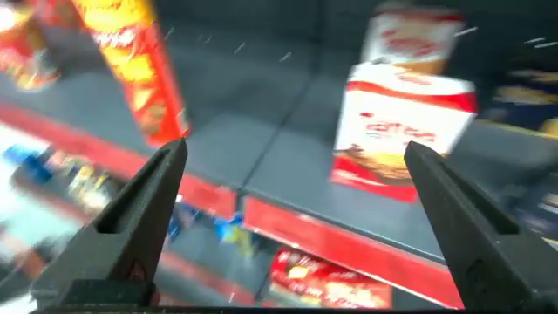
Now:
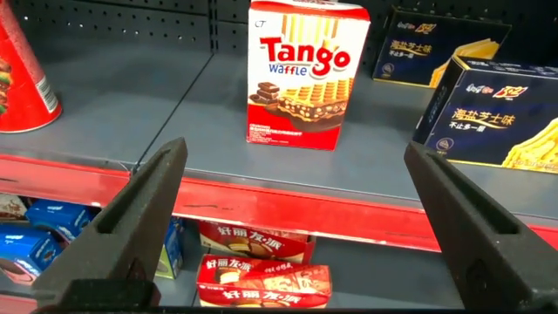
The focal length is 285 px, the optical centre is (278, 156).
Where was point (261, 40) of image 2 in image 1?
[357, 113]
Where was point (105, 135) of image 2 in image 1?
[221, 156]
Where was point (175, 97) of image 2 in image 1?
[275, 121]
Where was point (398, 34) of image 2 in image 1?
[512, 80]
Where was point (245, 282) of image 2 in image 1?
[311, 280]
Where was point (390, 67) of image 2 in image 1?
[497, 112]
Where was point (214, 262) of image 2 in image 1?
[286, 255]
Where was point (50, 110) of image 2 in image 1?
[183, 131]
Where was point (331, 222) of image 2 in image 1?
[395, 272]
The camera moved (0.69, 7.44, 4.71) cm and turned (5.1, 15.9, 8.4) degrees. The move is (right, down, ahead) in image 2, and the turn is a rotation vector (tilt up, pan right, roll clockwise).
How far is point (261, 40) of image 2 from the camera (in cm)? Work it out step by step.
Same point in image 1: (357, 113)
Lens distortion: small
With the camera's turn undone = (357, 113) rotated by (-5.1, -15.9, -8.4) degrees = (271, 135)
Parallax in y = 135 - 40 = 95 px
Pixels from centre = 135 - 156 = -21 px
Depth = (focal length * move down - pixels from centre * move ahead) / parallax = (285 * 7.44 - (-21) * 4.71) / 95 = (2120.4 - (-98.91)) / 95 = 2219.31 / 95 = 23.4 cm
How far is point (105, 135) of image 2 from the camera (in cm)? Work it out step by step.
Same point in image 1: (221, 156)
Lens distortion: small
With the camera's turn undone = (221, 156) rotated by (-5.1, -15.9, -8.4) degrees = (134, 198)
Parallax in y = 198 - 135 = 63 px
Pixels from centre = 198 - 156 = 42 px
Depth = (focal length * move down - pixels from centre * move ahead) / parallax = (285 * 7.44 - 42 * 4.71) / 63 = (2120.4 - 197.82) / 63 = 1922.58 / 63 = 30.5 cm
